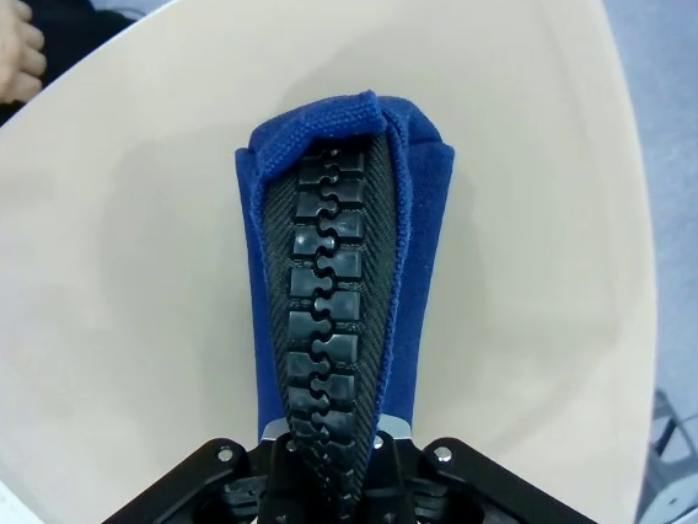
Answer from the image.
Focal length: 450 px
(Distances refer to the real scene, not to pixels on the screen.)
Please give distance of the spot at pixel (629,110) from the spot at pixel (129,345). Answer: 279 mm
the spot at pixel (672,222) or the spot at pixel (629,110) nearer to camera Answer: the spot at pixel (629,110)
The spot at pixel (129,345) or the spot at pixel (659,218): which one is nearer the camera? Answer: the spot at pixel (129,345)
Looking at this photo, what's the depth of the spot at pixel (434,406)? Answer: 238 mm
What distance is the spot at pixel (530,99) from the camera at? Answer: 174 mm
Distance of the spot at pixel (552,160) from the lens? Answer: 185 mm
Please give distance of the spot at pixel (659,218) from the spot at pixel (530,99). Answer: 1319 mm
